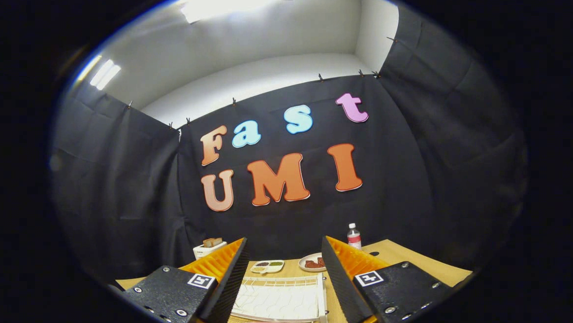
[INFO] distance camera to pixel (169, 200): 0.91 m.
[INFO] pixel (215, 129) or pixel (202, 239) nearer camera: Pixel (202, 239).
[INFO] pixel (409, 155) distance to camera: 0.79 m.
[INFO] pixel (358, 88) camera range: 1.05 m.
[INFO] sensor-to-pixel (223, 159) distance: 1.06 m.
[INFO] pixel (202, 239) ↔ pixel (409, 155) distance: 1.52 m.
